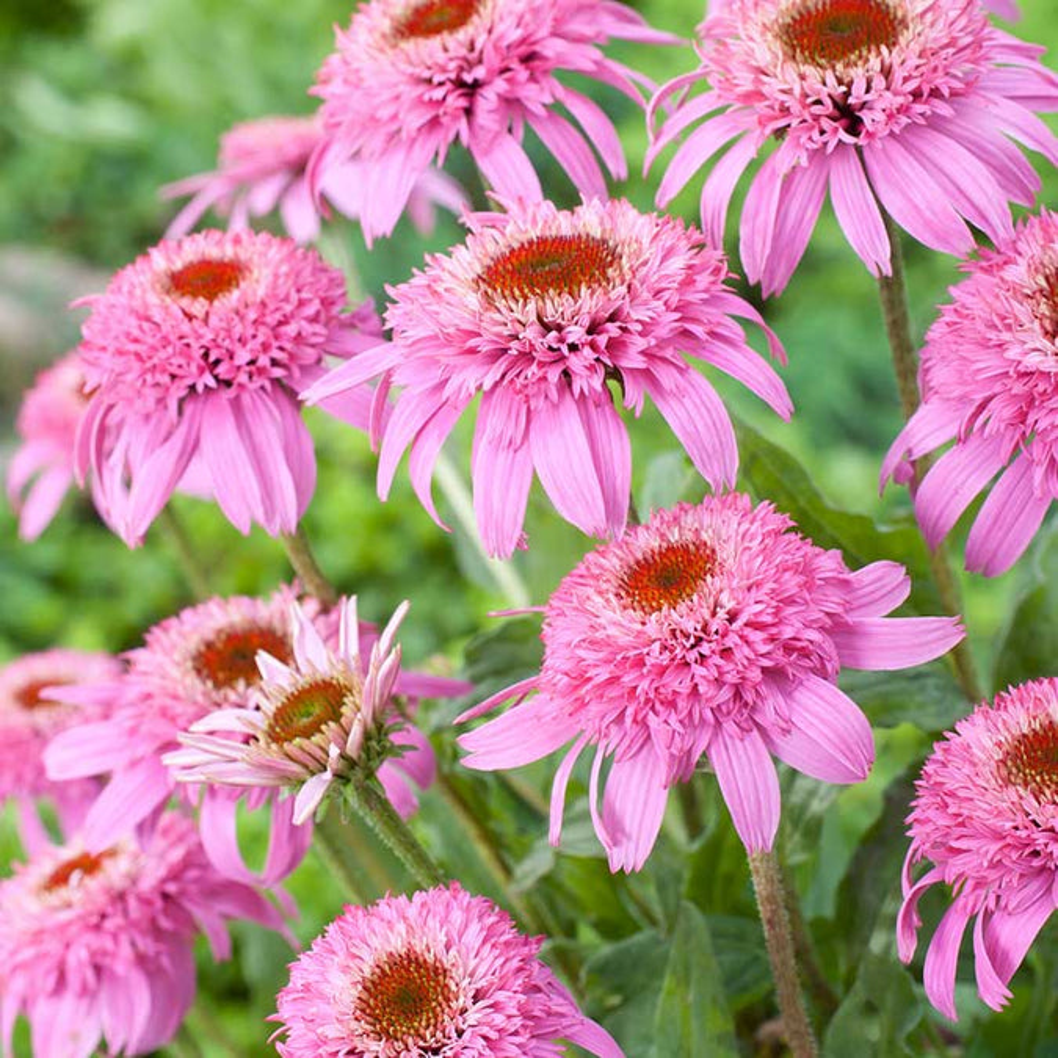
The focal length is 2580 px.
What is the longest measurement of the ruffled center floret at pixel (693, 627)? -> approximately 5.0 centimetres
Please compare the green stem at pixel (911, 405) and the ruffled center floret at pixel (693, 627) and say which is nearer to the camera. -> the ruffled center floret
How wide does the echinacea bloom at pixel (704, 666) measure? -> approximately 7.3 centimetres
how far apart the green stem at pixel (911, 405) and the echinacea bloom at pixel (704, 666) -> approximately 9.9 centimetres
